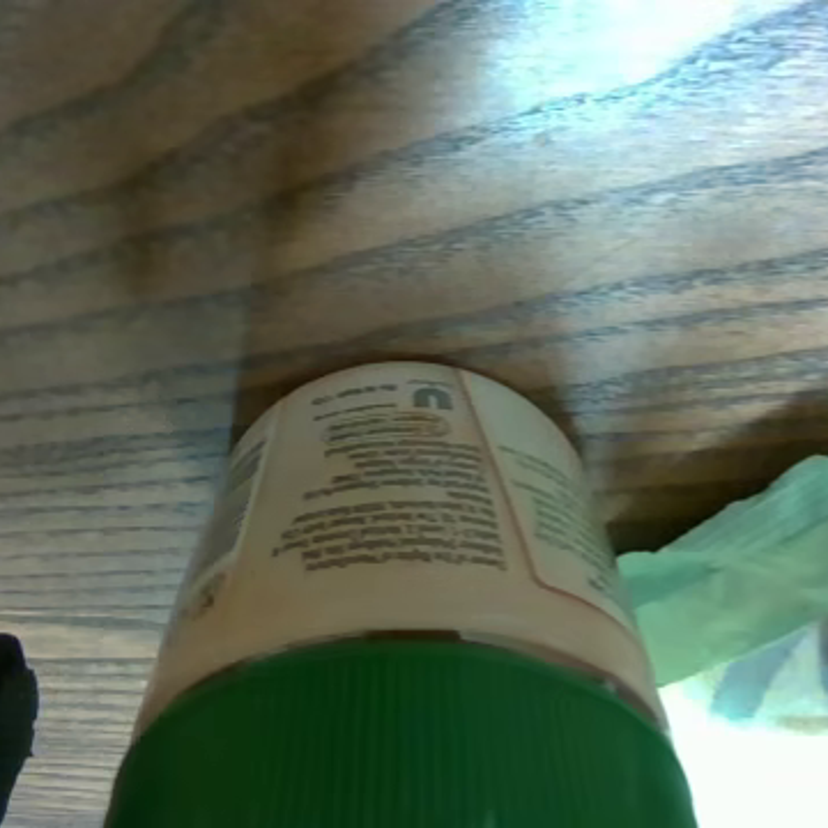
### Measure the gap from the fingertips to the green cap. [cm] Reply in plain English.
The gap from the gripper tips to the green cap is around 3.2 centimetres.

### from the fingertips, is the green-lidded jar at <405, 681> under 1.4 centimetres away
No

